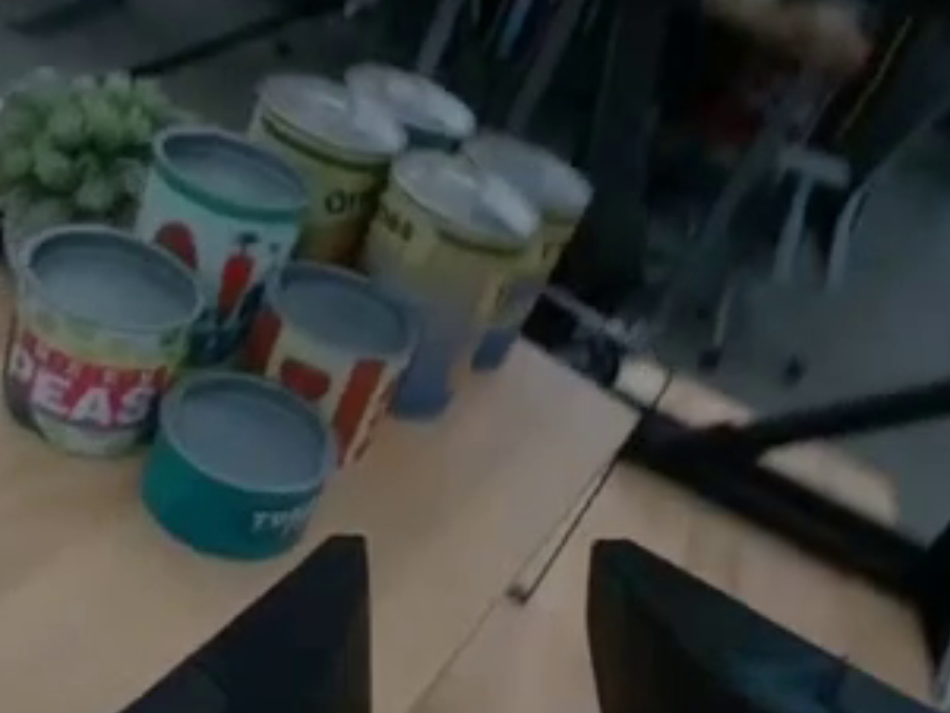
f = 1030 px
Input: Let me know the length of the can @ (112, 301). Report lengths in inches.
Output: 3.2 in end to end.
Input: Where along the depth axis is the can @ (112, 301), counting from the camera (inches)?
Output: Maybe 14.0 in.
Input: What gripper opening do I need for the can @ (112, 301) (inches)?
Output: My estimate is 2.2 in.
